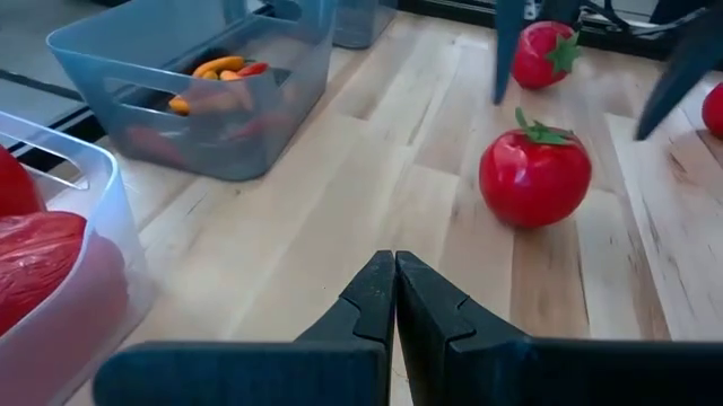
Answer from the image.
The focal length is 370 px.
Is a rightward sweep from the image centre the one that risks meeting the bin near (129, 52)?
no
In photo terms, if a rope tied to the bin near (129, 52) is pulled rightwards, does the bin near (129, 52) move away from the centre or toward the centre?
toward the centre
